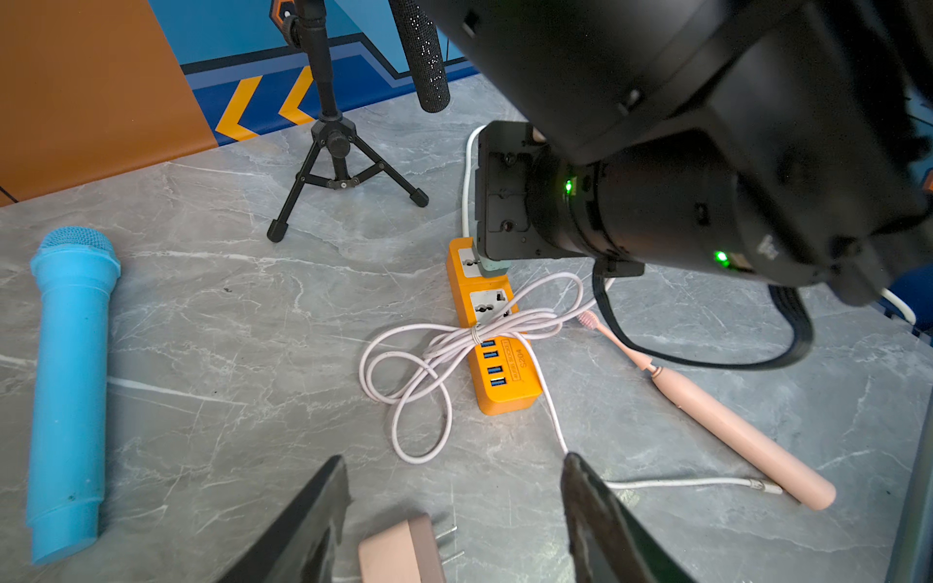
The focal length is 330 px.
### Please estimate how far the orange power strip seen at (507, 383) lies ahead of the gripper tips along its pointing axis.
About 13cm along the axis.

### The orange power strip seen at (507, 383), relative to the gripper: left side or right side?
For the orange power strip seen at (507, 383), it's right.

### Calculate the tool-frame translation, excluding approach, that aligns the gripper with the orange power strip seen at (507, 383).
The in-plane displacement from the gripper axis to the orange power strip seen at (507, 383) amounts to 4cm right and 9cm down.

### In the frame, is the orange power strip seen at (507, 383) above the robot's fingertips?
Yes.

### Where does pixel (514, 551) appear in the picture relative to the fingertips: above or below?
In the picture, pixel (514, 551) is below the fingertips.

